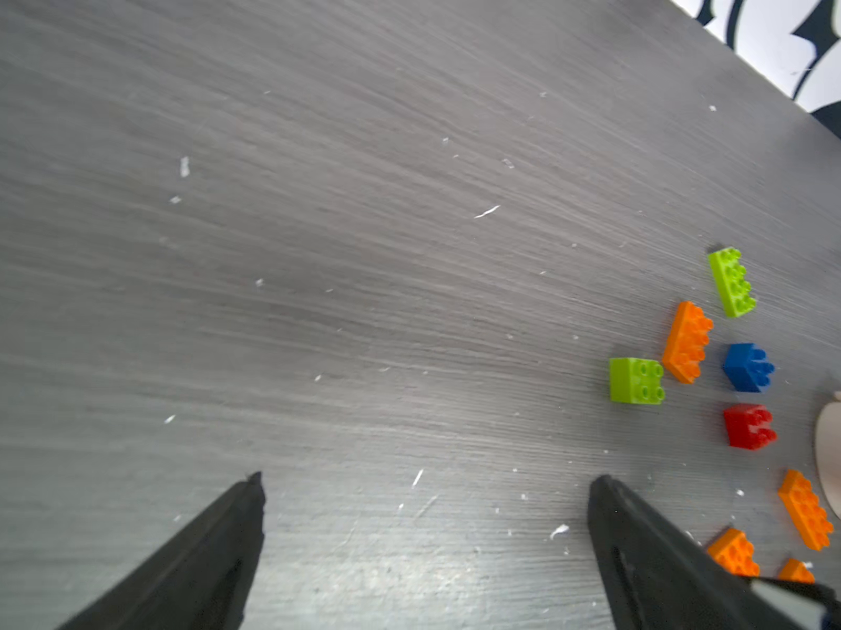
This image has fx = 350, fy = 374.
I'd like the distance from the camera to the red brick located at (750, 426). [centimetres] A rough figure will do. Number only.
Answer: 31
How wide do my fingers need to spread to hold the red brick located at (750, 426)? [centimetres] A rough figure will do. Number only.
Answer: 4
